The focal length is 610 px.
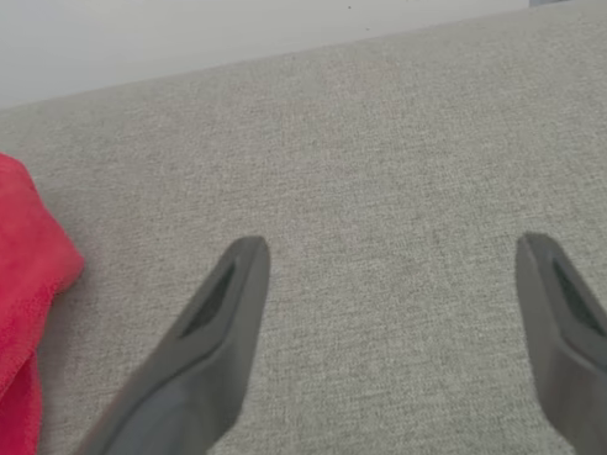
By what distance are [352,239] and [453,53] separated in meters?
0.159

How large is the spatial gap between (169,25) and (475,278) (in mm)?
425

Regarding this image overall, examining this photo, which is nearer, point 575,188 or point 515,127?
point 575,188

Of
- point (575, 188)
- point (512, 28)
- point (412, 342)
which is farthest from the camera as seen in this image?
point (512, 28)

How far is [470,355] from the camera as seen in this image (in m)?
0.197

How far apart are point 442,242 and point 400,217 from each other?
0.070 feet

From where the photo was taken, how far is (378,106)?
0.308m

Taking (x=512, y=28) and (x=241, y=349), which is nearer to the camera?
(x=241, y=349)

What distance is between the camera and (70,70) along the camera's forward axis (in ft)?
1.878

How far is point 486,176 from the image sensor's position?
0.253m

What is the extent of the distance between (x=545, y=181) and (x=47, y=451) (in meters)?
0.201

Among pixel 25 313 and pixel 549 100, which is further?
pixel 549 100

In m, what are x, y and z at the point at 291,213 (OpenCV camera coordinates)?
(-0.005, -0.006, 0.260)

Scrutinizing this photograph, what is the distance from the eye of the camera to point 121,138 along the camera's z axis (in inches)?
13.24

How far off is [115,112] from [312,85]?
0.116 meters

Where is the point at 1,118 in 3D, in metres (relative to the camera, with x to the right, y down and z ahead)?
(-0.184, -0.068, 0.392)

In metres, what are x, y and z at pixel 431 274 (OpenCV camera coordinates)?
(0.046, 0.017, 0.223)

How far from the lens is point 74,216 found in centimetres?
29.0

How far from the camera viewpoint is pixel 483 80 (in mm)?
310

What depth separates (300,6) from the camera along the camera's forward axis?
0.537m

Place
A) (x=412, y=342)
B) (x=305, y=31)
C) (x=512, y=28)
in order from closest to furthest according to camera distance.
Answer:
(x=412, y=342) → (x=512, y=28) → (x=305, y=31)

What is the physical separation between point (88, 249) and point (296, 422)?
0.125 m

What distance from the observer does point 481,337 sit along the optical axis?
0.201 m
